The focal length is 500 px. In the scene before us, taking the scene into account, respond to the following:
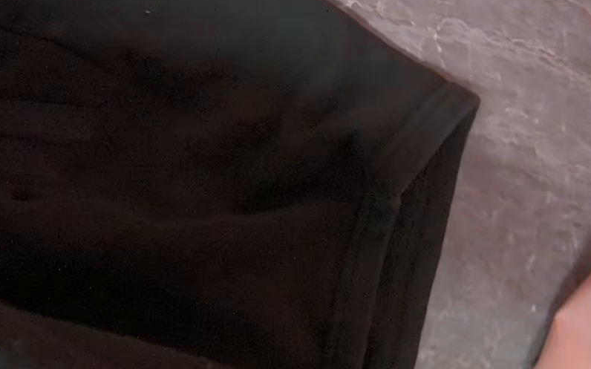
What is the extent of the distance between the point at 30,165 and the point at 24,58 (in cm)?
4.8

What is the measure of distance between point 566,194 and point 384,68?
134mm

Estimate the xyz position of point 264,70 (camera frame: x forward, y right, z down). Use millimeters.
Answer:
(253, -13, -52)

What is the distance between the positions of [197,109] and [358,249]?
0.321 feet

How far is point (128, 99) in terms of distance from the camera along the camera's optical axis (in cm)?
24.4

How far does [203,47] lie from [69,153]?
0.075m

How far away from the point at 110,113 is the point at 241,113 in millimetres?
57

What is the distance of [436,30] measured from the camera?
0.293 metres

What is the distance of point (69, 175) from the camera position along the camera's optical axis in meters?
0.225

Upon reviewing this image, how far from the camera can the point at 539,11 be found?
30.7cm

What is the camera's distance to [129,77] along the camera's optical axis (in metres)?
0.248

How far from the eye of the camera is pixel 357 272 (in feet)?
0.760

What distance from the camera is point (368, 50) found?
0.855 ft

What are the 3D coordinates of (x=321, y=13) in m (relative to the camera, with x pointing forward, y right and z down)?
(0.262, 0.015, -0.082)

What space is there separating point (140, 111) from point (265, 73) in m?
0.060

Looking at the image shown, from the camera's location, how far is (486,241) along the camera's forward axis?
268mm

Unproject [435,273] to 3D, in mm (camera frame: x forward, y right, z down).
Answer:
(248, 73, 43)

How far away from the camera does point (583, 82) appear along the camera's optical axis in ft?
0.986
